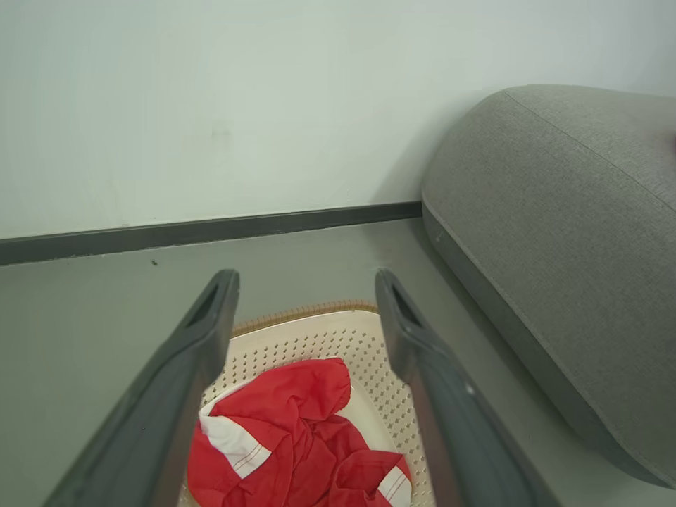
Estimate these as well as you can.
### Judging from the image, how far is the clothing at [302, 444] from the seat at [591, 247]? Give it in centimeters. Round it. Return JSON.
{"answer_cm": 41}

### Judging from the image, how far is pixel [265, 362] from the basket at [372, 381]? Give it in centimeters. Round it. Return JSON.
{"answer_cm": 15}

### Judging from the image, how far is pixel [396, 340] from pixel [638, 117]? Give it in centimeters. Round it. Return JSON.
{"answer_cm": 58}

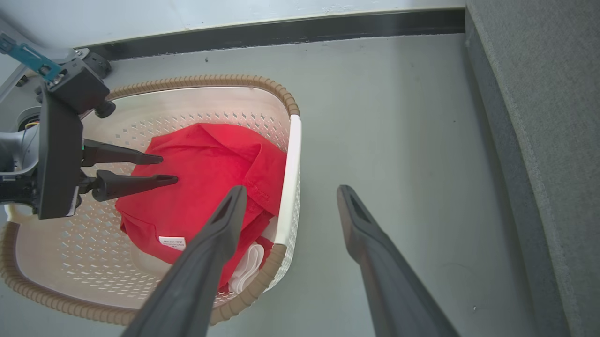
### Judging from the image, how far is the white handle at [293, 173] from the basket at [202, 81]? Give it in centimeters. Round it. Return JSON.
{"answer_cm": 17}

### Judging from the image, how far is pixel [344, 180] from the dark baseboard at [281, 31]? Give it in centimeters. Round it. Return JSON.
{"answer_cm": 35}

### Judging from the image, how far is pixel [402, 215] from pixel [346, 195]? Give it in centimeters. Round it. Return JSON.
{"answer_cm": 23}

